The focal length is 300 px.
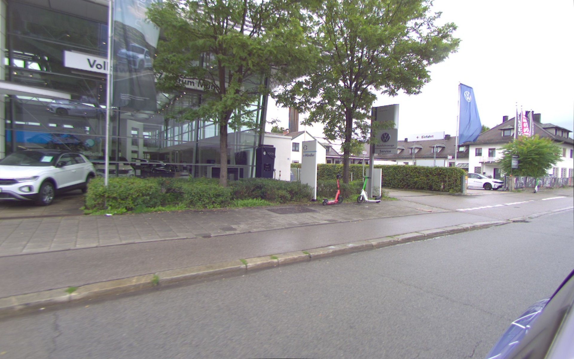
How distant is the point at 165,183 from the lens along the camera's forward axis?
10.7 meters

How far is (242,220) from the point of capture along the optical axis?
805 centimetres

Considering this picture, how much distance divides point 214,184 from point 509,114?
60167 mm

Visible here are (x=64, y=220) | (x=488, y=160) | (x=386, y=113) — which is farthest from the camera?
(x=488, y=160)

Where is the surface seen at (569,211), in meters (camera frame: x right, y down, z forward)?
(12.92, 1.55, 13.39)

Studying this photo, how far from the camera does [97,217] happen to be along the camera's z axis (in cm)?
757

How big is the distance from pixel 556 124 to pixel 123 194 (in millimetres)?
59663

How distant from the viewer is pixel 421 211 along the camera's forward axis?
11.4 meters

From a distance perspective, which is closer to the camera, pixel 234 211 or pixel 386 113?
pixel 234 211

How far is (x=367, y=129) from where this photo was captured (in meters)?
13.7

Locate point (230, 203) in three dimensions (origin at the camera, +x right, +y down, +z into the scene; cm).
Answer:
(-192, 96, 1076)

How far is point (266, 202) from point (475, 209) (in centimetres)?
932

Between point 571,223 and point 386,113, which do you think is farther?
point 386,113

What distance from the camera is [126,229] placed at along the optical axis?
21.2ft

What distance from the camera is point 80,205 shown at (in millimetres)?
8843

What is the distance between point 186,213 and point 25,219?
11.9 feet

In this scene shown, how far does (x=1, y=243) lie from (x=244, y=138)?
15.5m

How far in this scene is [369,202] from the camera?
13.1 metres

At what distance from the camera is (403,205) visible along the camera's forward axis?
1283 cm

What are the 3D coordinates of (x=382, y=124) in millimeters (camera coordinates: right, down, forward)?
(4539, -2252, 13579)

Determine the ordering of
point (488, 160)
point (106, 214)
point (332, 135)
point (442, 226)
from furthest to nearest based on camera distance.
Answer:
1. point (488, 160)
2. point (332, 135)
3. point (442, 226)
4. point (106, 214)

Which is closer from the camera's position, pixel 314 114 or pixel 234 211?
pixel 234 211

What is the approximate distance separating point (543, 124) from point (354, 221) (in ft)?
181
